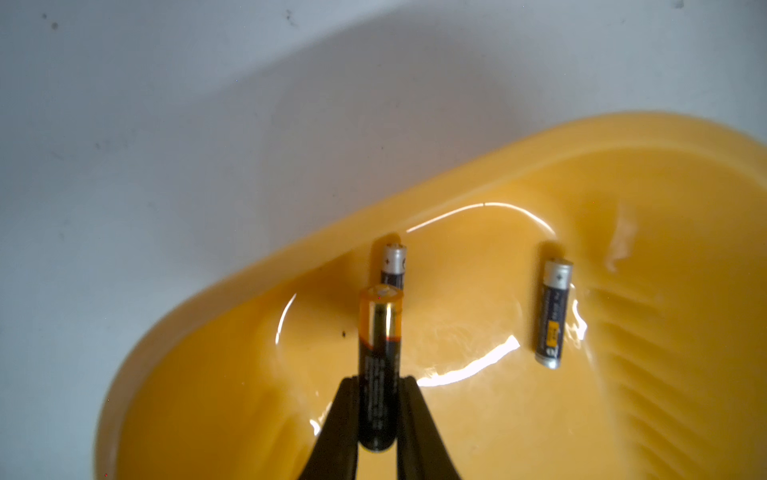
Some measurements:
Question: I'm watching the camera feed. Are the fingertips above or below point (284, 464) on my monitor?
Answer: The fingertips appear above point (284, 464) in the frame.

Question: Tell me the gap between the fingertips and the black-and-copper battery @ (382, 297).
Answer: About 3.6 centimeters from the black-and-copper battery @ (382, 297).

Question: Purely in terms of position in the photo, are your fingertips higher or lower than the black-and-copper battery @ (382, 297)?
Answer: The fingertips are lower in the photo.

